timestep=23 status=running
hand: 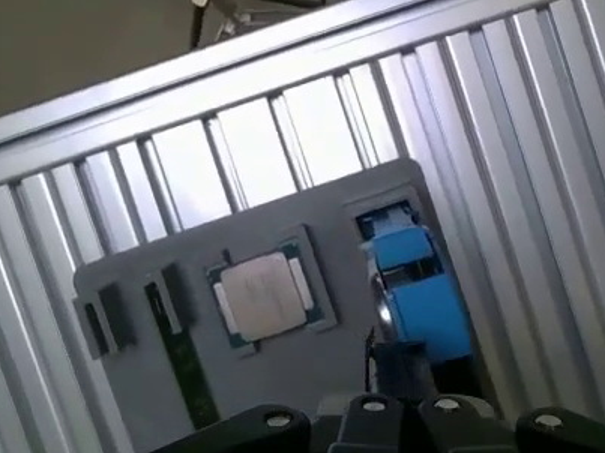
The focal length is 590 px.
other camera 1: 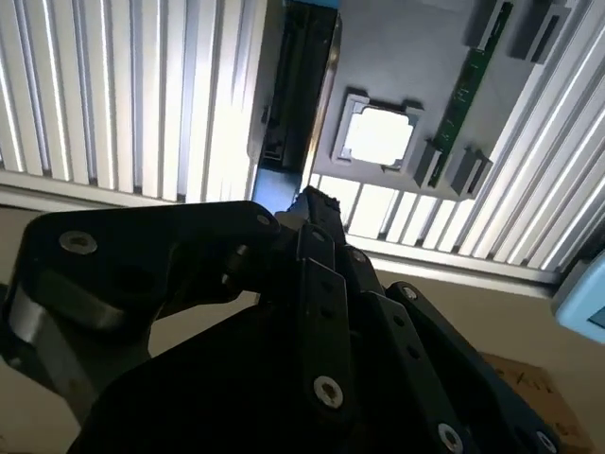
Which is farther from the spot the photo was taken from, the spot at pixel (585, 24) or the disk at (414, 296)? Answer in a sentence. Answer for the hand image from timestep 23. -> Of the two, the spot at pixel (585, 24) and the disk at (414, 296), the farther is the spot at pixel (585, 24).
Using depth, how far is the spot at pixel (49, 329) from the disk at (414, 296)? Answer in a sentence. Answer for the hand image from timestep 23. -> The vector from the spot at pixel (49, 329) to the disk at (414, 296) has a length of 26.0 cm.
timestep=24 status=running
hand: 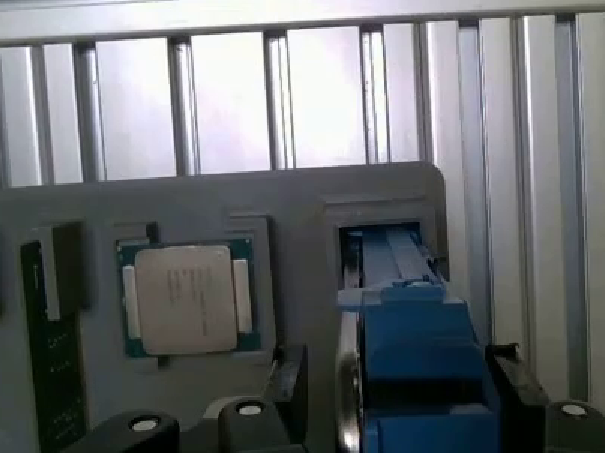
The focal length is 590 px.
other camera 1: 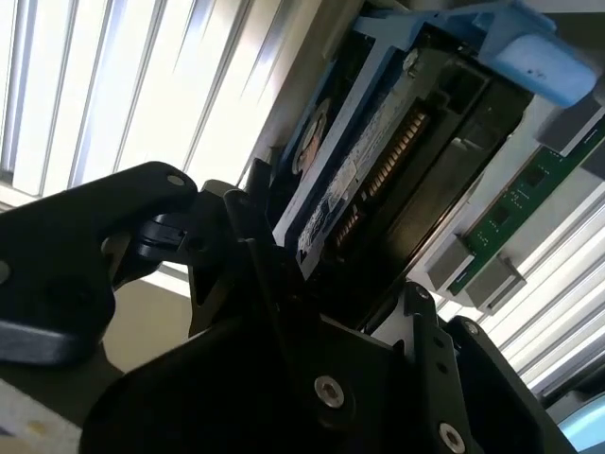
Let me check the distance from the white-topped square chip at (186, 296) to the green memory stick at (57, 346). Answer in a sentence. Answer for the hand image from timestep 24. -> The 3D distance between the white-topped square chip at (186, 296) and the green memory stick at (57, 346) comes to 5.5 cm.
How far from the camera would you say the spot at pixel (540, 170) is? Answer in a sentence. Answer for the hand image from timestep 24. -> The z-distance from the camera to the spot at pixel (540, 170) is 23.5 cm.
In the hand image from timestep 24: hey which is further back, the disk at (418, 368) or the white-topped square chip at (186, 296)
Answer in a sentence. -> Measured from the camera, the farther of the disk at (418, 368) and the white-topped square chip at (186, 296) is the white-topped square chip.
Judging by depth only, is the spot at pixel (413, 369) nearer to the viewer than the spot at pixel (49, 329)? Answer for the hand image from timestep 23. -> yes
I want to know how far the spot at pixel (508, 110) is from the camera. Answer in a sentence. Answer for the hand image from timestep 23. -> Relative to the camera, the spot at pixel (508, 110) sits at a depth of 32.0 cm.
